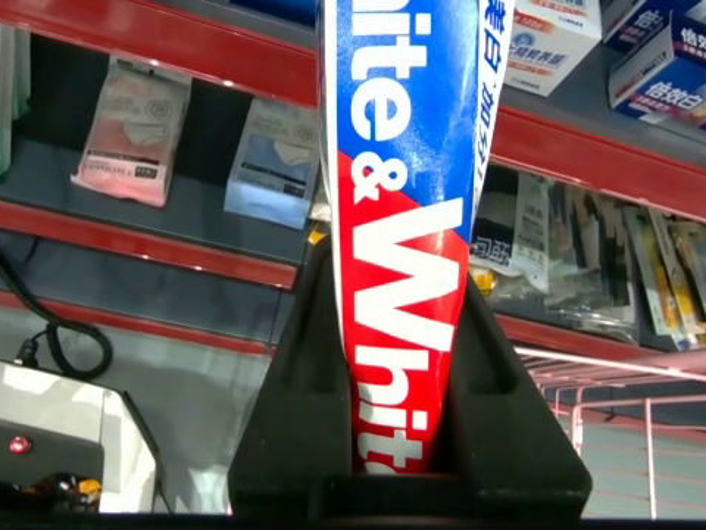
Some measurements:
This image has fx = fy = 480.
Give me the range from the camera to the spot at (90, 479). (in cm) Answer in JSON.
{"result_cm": 78.1}
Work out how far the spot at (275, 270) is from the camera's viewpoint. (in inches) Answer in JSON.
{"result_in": 27.0}
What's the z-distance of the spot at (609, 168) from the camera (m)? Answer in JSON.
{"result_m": 0.351}
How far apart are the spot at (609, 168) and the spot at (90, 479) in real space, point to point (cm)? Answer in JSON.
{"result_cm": 86.9}
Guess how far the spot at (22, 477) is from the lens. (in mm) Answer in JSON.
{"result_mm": 758}
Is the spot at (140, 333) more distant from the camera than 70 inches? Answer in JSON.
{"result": false}
